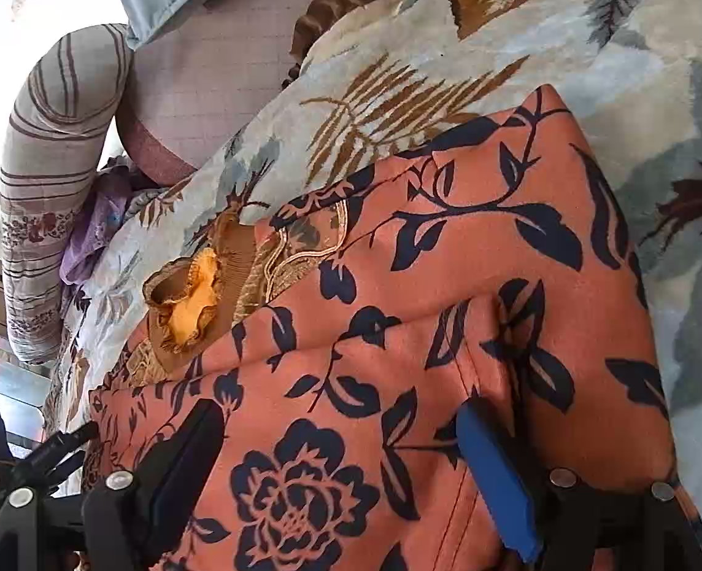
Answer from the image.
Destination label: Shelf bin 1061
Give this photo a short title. Gripper over folded floral fabric
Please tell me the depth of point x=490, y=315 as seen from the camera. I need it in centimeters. 11.5cm
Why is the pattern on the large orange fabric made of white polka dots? It isn't; the pattern is dark flowers and leaves.
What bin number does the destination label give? Bin 1061
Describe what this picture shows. A gripper with two jaws is held over folded orange fabric with a dark floral print, lying on a patterned cloth surface with cushion-like items behind it.
